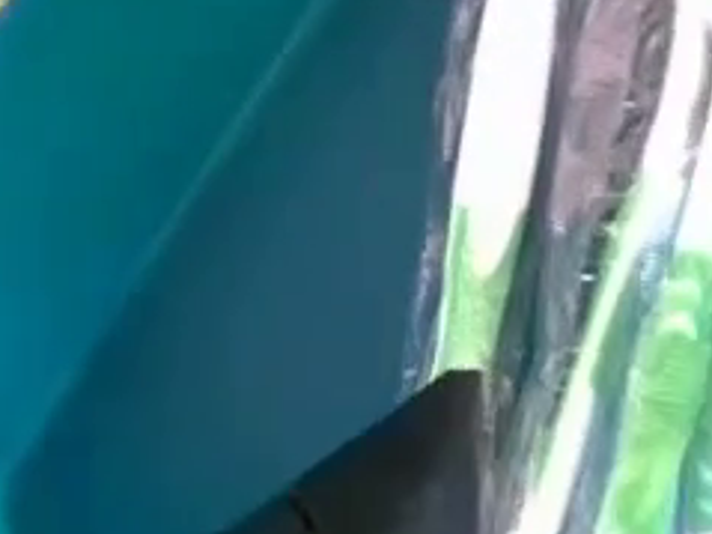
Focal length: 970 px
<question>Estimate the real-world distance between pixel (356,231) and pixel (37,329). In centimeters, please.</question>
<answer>5.7 cm</answer>
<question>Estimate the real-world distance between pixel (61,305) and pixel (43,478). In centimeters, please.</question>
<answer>4.4 cm</answer>
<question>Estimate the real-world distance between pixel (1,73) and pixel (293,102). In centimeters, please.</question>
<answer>6.1 cm</answer>
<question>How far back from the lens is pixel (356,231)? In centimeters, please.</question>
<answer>18.4 cm</answer>
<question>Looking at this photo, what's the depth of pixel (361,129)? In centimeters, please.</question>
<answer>18.1 cm</answer>
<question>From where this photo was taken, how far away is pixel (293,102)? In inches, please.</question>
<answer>7.2 in</answer>
